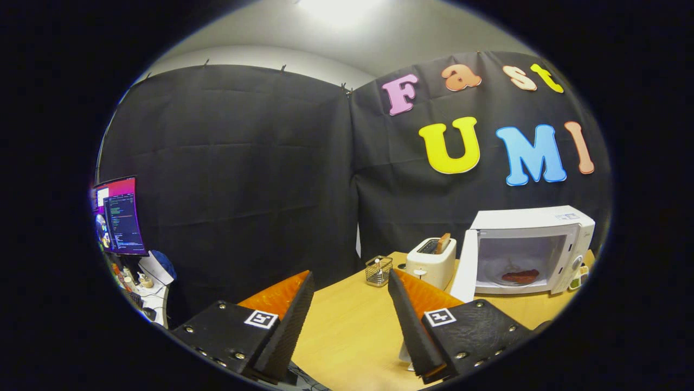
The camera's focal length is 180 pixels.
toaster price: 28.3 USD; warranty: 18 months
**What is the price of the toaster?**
The toaster's price is 28.3 USD.

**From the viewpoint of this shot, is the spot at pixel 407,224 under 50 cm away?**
no

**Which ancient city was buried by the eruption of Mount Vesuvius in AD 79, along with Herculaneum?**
Pompeii

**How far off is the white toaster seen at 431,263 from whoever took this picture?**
Roughly 39.3 cm from the viewpoint.

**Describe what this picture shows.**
A two-fingered gripper reaches towards a wooden table holding a toaster and an open microwave, with black curtains and colourful letters behind.

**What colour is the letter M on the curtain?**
The letter M is blue.

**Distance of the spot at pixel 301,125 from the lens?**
81.9 cm, roughly.

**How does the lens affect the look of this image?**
It is a wide fisheye view, with a curved scene surrounded by black at the edges.

